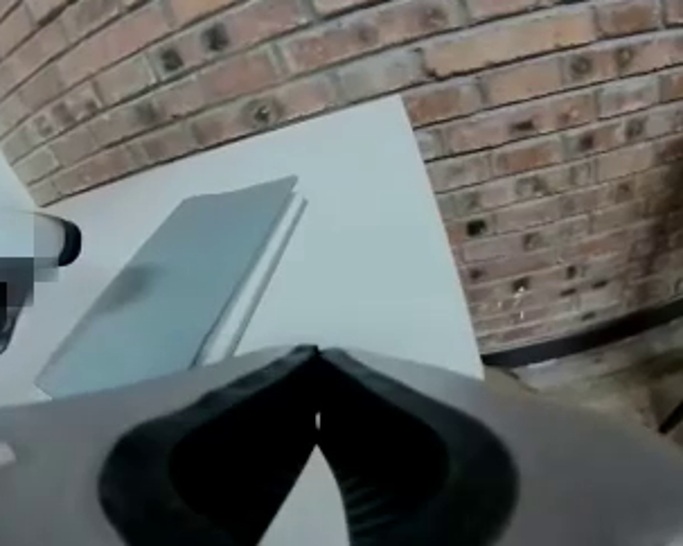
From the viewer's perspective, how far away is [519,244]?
1.990ft

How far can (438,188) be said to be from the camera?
0.525m

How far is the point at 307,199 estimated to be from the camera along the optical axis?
0.973 feet

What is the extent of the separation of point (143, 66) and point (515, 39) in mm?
533

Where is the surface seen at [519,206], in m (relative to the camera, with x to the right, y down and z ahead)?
(0.304, -0.101, 0.543)

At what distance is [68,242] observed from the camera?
142 millimetres

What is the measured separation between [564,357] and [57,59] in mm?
1327

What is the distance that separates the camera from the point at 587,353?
2.857 feet

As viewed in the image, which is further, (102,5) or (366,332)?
(102,5)

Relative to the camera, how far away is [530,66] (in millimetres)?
378

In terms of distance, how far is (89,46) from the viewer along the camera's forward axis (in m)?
0.363

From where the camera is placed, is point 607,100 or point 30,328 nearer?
point 30,328

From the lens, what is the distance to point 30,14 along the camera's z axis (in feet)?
1.033

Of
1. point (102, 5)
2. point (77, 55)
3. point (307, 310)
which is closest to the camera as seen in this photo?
point (307, 310)

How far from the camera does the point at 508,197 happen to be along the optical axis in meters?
0.531

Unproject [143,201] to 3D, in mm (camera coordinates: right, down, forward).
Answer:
(-272, -88, 417)

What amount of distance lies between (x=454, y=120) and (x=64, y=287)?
21.13 inches

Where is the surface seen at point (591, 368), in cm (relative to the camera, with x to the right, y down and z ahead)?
(67.6, 29.0, 85.2)

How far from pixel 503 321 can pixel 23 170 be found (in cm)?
112.6

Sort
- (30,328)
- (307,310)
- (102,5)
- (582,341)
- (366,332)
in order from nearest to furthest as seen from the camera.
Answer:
(366,332) < (307,310) < (30,328) < (102,5) < (582,341)

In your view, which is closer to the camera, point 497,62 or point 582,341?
point 497,62

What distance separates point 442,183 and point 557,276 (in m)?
0.359

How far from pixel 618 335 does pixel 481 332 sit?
410mm
